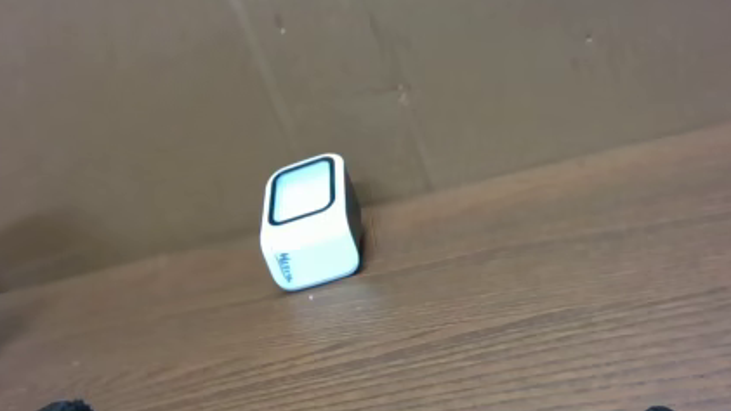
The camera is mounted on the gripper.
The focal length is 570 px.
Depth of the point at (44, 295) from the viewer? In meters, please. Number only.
0.830
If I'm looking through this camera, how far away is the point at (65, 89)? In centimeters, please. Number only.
71.8
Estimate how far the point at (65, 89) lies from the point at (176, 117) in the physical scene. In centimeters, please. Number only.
15.7
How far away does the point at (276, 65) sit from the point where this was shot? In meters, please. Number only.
0.628
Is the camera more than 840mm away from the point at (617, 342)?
Nope.
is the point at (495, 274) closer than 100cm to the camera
Yep.
